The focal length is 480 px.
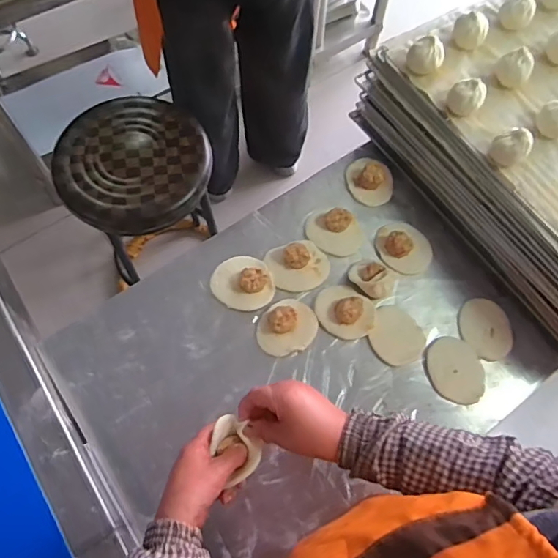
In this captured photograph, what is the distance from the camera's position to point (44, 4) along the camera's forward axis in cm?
101.7

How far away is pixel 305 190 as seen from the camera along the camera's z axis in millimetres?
810

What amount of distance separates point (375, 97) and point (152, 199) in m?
0.462

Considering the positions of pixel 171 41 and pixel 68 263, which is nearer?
pixel 171 41

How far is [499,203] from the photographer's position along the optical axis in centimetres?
69.6

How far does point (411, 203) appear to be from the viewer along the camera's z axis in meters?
0.817

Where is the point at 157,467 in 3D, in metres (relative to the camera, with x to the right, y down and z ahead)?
(-0.165, 0.257, 0.648)

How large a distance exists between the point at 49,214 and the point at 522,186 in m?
1.416

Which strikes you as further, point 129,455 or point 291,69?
point 291,69

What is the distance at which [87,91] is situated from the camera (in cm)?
168.4

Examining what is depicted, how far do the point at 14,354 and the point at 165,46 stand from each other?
0.779m

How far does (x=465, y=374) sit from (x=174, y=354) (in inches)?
16.82

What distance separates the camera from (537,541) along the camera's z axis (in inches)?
10.09

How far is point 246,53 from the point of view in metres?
1.259

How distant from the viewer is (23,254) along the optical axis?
1524 mm

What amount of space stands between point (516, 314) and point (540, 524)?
0.532 m

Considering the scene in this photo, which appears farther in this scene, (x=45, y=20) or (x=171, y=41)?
(x=45, y=20)

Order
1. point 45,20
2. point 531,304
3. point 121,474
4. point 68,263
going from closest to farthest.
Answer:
1. point 121,474
2. point 531,304
3. point 68,263
4. point 45,20

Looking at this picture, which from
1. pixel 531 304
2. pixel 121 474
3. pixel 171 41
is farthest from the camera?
pixel 171 41

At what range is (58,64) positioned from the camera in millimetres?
1919

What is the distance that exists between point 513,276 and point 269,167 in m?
1.071

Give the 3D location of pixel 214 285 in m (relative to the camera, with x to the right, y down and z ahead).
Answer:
(-0.099, 0.010, 0.734)

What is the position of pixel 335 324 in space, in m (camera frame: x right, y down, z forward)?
(0.085, 0.069, 0.720)
